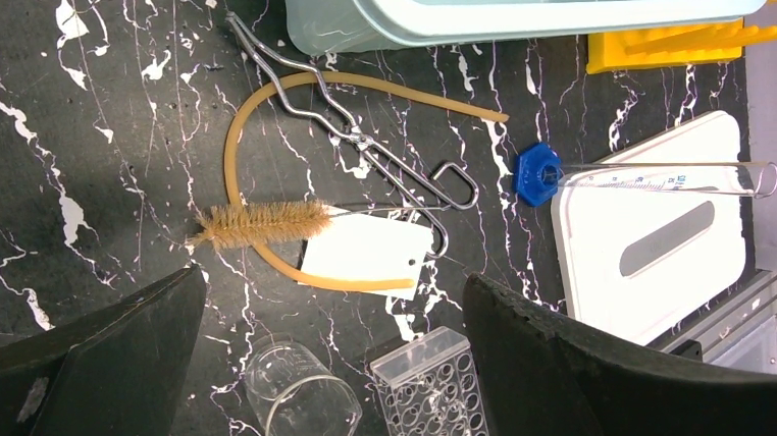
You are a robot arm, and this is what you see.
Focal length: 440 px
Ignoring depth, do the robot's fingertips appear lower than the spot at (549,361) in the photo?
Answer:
No
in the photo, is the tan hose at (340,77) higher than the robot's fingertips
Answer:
Yes
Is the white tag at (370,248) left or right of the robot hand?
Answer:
Right
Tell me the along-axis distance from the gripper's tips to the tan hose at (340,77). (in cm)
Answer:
Approximately 19.3 cm
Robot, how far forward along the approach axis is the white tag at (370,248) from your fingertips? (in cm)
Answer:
Approximately 11.6 cm
